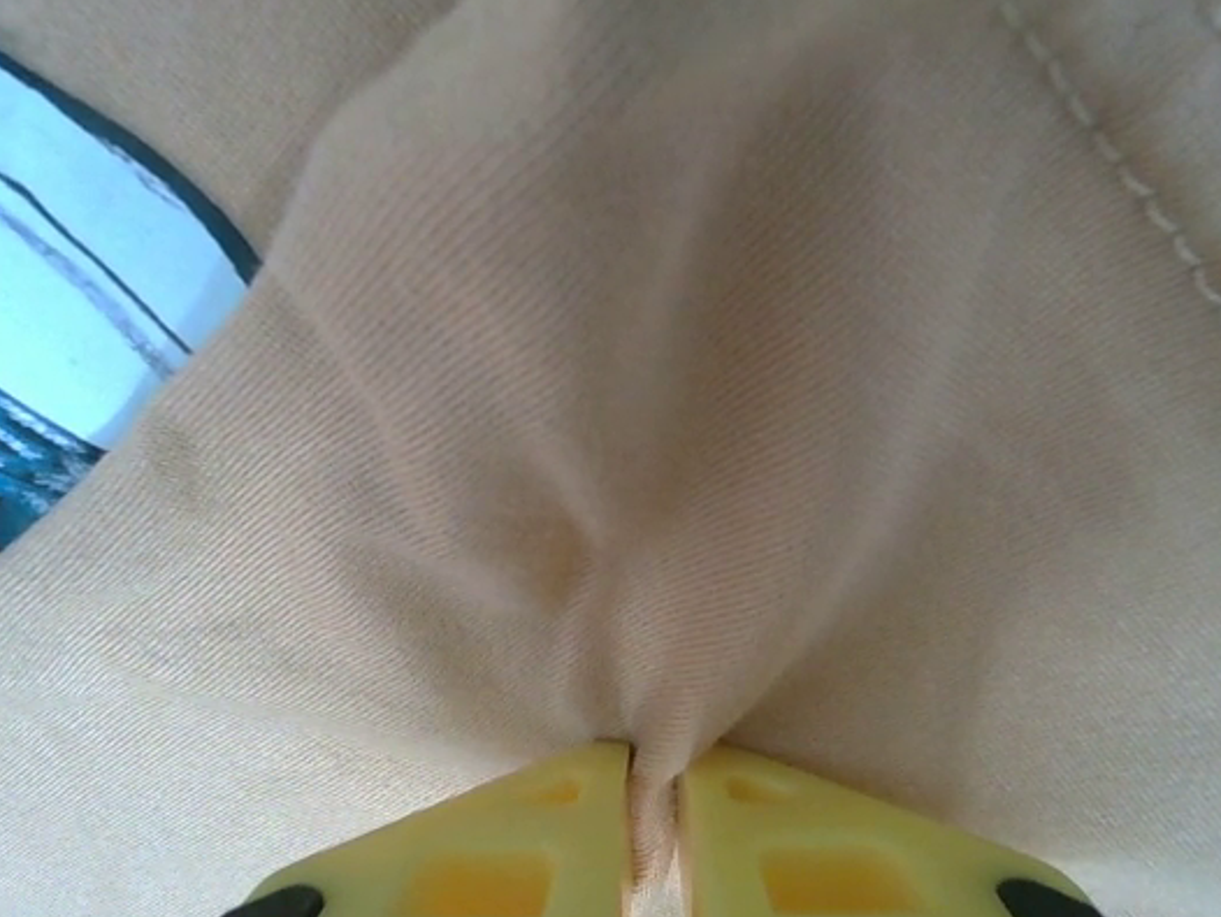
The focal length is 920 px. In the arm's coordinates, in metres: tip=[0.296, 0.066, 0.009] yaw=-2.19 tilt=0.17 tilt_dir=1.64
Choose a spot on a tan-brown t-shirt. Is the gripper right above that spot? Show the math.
Tan-brown t-shirt: at (720, 351)
Going straight down, the gripper lands at: (656, 788)
Offset right in the picture ≈ 0.006 m
Offset up in the picture ≈ 0.051 m
Picture right, in the arm's axes = (cos(yaw), sin(yaw)) = (cos(-2.19), sin(-2.19)) = (-0.580, -0.814)
Picture up, in the arm's axes = (-sin(yaw), cos(yaw)) = (0.814, -0.580)
Move = offset right * picture right + offset up * picture up = 0.006 * (-0.580, -0.814) + 0.051 * (0.814, -0.580) = (0.038, -0.034) m
Target = tip + move = (0.296, 0.066) + (0.038, -0.034) = (0.334, 0.032) m
Distance to move = sqrt(0.038^2 + (-0.034)^2) = 0.051 m
Lined up (within 0.02 m)? 0.051 >= 0.02, so no
